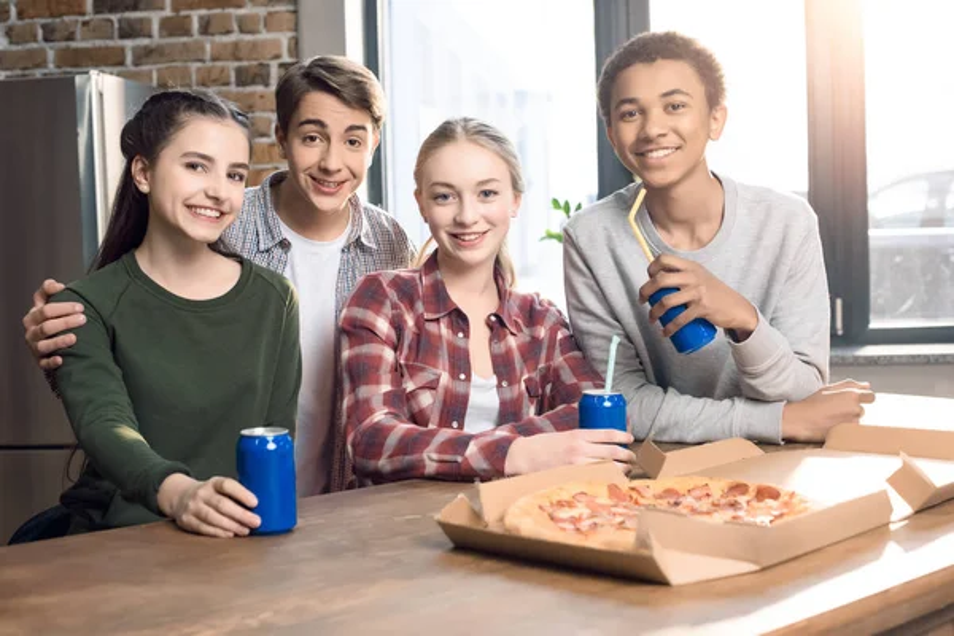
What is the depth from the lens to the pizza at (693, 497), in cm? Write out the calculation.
Edges: (503, 520), (810, 504)
Actual size across the view: about 35.9 cm
Apparent size = sqrt((810 - 503)^2 + (520 - 504)^2) = 307 px
Focal length: about 1130 px
Distance from the camera = focal length * actual size / apparent size = 1130 * 35.9 / 307 = 132.1 cm
